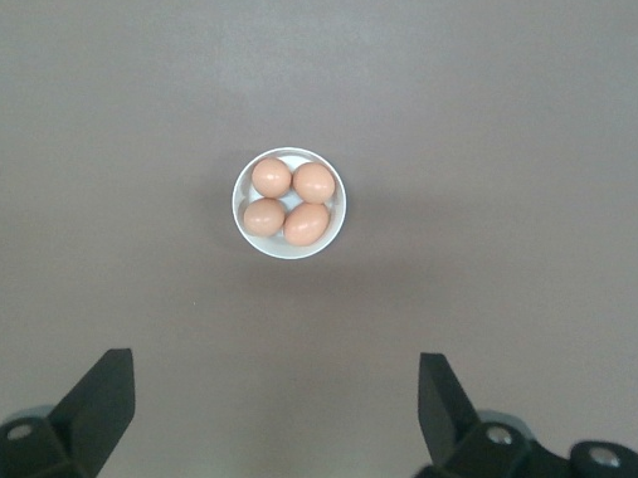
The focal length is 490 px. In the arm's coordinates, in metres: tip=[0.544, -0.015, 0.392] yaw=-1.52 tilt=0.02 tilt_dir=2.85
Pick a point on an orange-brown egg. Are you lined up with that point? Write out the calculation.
Orange-brown egg: at (263, 218)
Where the gripper would land: (301, 199)
Gap right in the image ~ -0.040 m
Gap up in the image ~ -0.017 m
Image right, in the arm's axes = (cos(yaw), sin(yaw)) = (cos(-1.52), sin(-1.52)) = (0.051, -0.999)
Image up, in the arm's axes = (-sin(yaw), cos(yaw)) = (0.999, 0.051)
Move = gap right * image right + gap up * image up = -0.040 * (0.051, -0.999) + (-0.017) * (0.999, 0.051) = (-0.019, 0.039) m
Goal = tip + move = (0.544, -0.015) + (-0.019, 0.039) = (0.525, 0.024) m
Distance to move = sqrt((-0.019)**2 + 0.039**2) = 0.043 m
Lined up (within 0.02 m)? 0.043 >= 0.02, so no
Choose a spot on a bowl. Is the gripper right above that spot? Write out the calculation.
Bowl: at (274, 245)
Where the gripper would land: (301, 199)
Gap right in the image ~ -0.030 m
Gap up in the image ~ -0.051 m
Image right, in the arm's axes = (cos(yaw), sin(yaw)) = (cos(-1.52), sin(-1.52)) = (0.051, -0.999)
Image up, in the arm's axes = (-sin(yaw), cos(yaw)) = (0.999, 0.051)
Move = gap right * image right + gap up * image up = -0.030 * (0.051, -0.999) + (-0.051) * (0.999, 0.051) = (-0.052, 0.027) m
Goal = tip + move = (0.544, -0.015) + (-0.052, 0.027) = (0.492, 0.012) m
Distance to move = sqrt((-0.052)**2 + 0.027**2) = 0.059 m
Lined up (within 0.02 m)? 0.059 >= 0.02, so no
